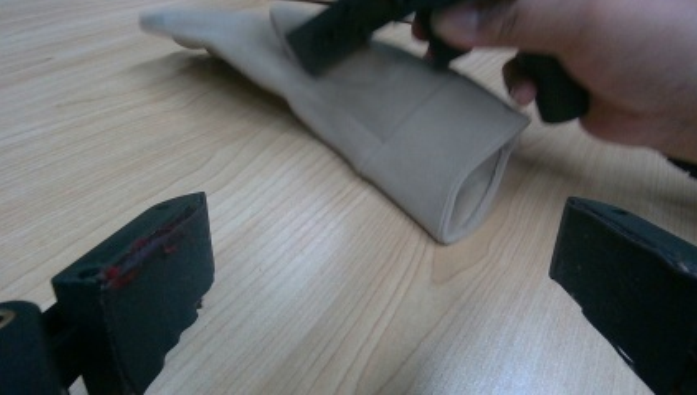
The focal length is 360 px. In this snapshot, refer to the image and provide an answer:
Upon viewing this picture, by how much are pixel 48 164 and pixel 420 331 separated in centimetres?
19.2

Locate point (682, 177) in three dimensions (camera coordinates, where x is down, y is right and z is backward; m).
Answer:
(-0.013, 0.214, -0.227)

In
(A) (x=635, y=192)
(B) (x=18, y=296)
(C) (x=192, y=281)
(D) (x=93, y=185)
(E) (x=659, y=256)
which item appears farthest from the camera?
(A) (x=635, y=192)

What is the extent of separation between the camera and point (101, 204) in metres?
0.162

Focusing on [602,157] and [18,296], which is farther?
[602,157]

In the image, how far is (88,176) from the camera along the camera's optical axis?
0.173 meters

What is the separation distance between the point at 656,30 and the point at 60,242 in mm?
247

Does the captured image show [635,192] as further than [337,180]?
Yes

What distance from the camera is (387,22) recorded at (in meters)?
0.152

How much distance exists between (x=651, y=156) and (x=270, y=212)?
0.835 feet

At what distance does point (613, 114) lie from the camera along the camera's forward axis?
16.4 cm

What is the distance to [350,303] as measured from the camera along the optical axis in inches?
5.65

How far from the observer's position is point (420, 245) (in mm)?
168

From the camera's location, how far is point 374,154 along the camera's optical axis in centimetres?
18.6

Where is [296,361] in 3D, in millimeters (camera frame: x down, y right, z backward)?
(58, -18, -126)

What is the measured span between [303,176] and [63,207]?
109mm

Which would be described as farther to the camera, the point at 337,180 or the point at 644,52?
the point at 337,180

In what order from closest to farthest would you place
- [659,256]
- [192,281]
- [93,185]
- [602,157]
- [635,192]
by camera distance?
[659,256]
[192,281]
[93,185]
[635,192]
[602,157]

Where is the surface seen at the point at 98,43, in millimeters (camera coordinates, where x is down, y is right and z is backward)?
(-113, -184, -262)

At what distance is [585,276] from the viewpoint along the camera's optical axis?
0.255ft

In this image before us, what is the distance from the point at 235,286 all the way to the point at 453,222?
0.103m

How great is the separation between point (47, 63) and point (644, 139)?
350 millimetres

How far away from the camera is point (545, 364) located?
5.30 inches
